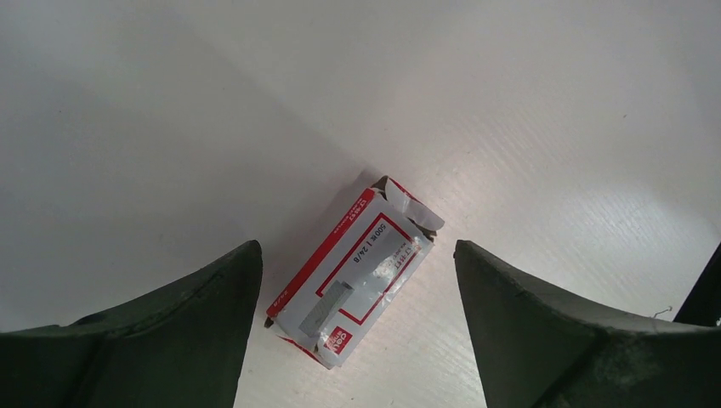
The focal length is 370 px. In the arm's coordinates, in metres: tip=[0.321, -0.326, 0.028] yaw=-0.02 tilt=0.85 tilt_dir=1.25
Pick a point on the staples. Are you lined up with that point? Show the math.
Staples: at (353, 276)
Going straight down, the gripper lands at: (357, 249)
Gap right in the image ≈ -0.002 m
Gap up in the image ≈ -0.011 m
Image right, in the arm's axes = (cos(yaw), sin(yaw)) = (cos(-0.02), sin(-0.02)) = (1.000, -0.020)
Image up, in the arm's axes = (-sin(yaw), cos(yaw)) = (0.020, 1.000)
Move = gap right × image right + gap up × image up = -0.002 × (1.000, -0.020) + (-0.011) × (0.020, 1.000) = (-0.002, -0.011) m
Goal = tip + move = (0.321, -0.326) + (-0.002, -0.011) = (0.319, -0.337) m
Length of the move = √((-0.002)² + (-0.011)²) = 0.011 m
Lined up (within 0.02 m)? 0.011 < 0.02, so yes
